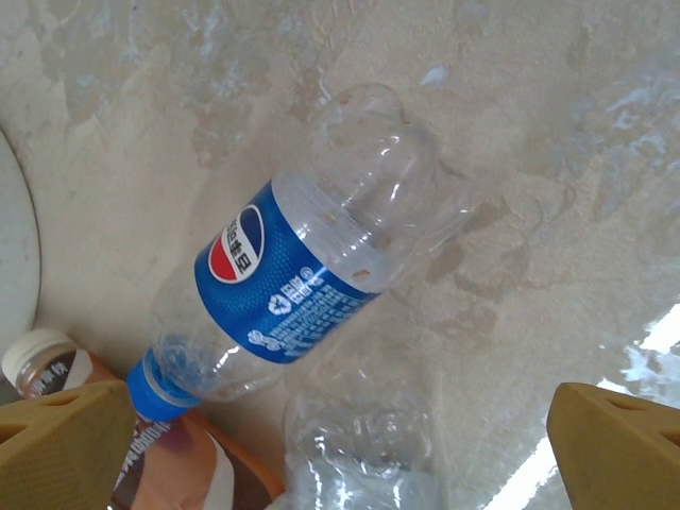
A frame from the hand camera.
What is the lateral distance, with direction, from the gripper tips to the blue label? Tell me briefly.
About 0.9 inches left, I think.
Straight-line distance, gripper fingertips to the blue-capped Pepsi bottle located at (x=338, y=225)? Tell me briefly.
It measures 2.0 inches.
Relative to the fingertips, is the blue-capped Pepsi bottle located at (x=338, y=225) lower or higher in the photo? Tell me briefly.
In the photo, the blue-capped Pepsi bottle located at (x=338, y=225) appears higher than the fingertips.
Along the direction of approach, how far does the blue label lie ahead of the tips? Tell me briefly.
1.6 inches more.
